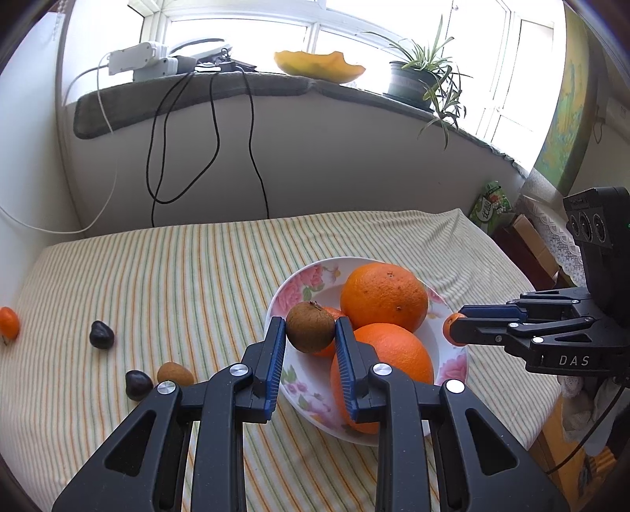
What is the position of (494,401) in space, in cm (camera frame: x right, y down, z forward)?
(19.1, 14.5, 16.3)

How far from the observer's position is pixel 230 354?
7.04 inches

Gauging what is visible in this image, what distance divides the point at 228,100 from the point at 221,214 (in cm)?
21.9

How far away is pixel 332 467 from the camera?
0.12 meters

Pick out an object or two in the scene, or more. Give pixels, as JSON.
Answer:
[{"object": "small orange fruit", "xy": [8, 323]}]

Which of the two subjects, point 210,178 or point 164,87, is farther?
point 210,178

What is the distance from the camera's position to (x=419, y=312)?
175mm

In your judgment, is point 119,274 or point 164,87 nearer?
point 119,274

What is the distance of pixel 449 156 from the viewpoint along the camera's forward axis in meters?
0.55

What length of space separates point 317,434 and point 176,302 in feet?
0.55

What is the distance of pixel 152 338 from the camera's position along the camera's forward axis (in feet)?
0.56

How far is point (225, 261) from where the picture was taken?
252 mm

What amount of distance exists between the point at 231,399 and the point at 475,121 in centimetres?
227.6

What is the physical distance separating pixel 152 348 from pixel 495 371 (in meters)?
0.35

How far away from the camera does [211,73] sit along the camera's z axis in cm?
27.4

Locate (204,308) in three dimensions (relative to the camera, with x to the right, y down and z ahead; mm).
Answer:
(-97, 43, 205)

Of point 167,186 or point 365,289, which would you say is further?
point 167,186

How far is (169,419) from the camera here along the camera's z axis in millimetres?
51
